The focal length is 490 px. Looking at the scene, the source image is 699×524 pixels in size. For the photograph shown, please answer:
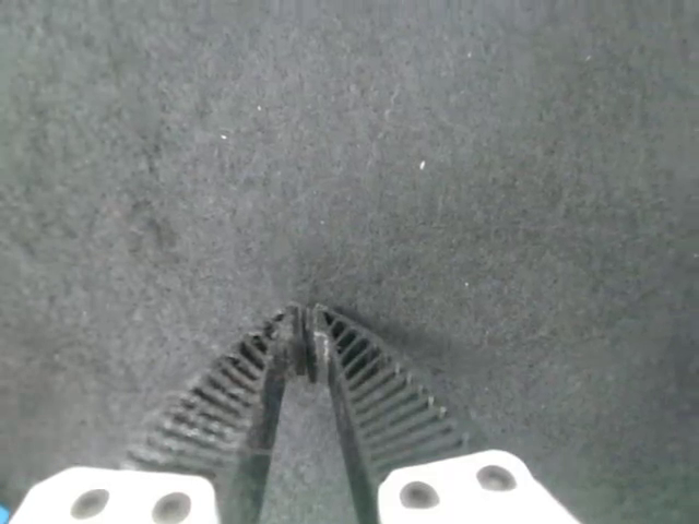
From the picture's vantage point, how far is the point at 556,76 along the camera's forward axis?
115 mm

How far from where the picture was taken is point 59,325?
0.421ft

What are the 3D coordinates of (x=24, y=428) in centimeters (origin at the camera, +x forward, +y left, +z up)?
(13.2, 8.5, -4.6)

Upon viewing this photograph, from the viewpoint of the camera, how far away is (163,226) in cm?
12.4

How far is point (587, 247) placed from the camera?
0.393ft

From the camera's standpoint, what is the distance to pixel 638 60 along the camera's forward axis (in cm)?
11.4

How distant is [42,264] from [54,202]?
0.016 meters

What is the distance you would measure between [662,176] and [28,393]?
0.550 feet

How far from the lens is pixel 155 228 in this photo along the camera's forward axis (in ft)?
0.407

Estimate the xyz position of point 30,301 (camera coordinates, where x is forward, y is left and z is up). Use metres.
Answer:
(0.128, 0.080, -0.012)

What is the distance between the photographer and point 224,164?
0.398 feet

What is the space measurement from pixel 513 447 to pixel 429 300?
4.4 centimetres

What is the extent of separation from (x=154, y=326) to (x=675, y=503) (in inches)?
5.56

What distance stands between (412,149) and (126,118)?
70 millimetres

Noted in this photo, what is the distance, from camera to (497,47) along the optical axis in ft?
0.378

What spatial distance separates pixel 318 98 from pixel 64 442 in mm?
111

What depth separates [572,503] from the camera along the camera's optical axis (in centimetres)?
12.8

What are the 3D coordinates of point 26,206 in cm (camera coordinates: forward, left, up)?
(12.5, 7.9, 1.2)
